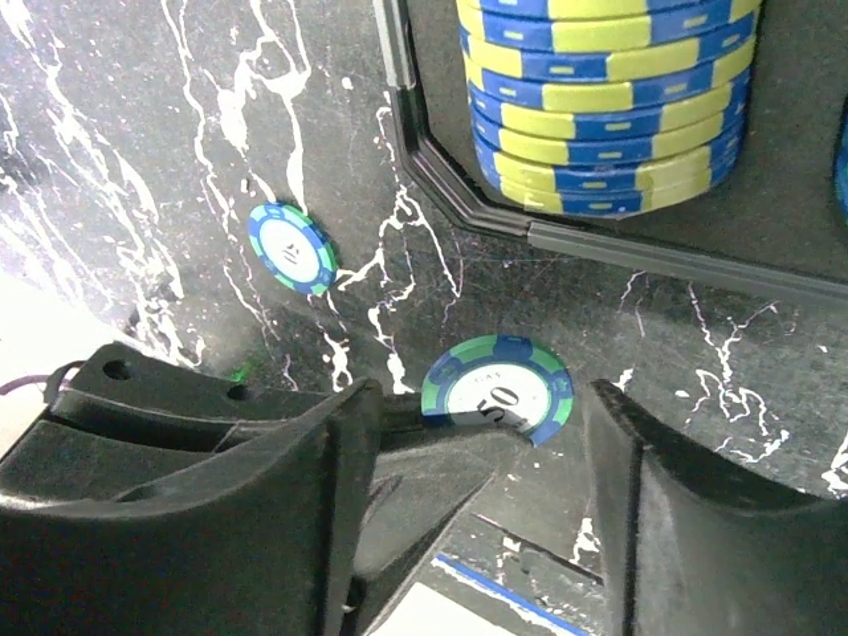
[INFO] measured fingertip distance to the chip located at (498, 380): 0.3 in
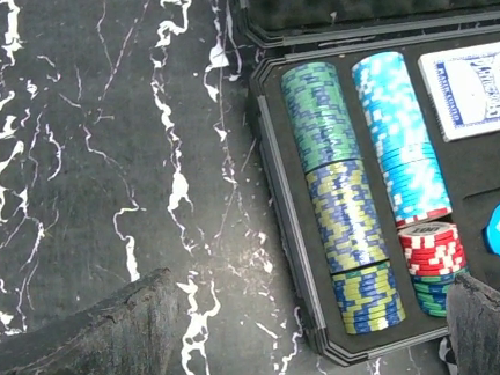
[INFO] measured fingertip distance to the case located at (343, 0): 10.7 in
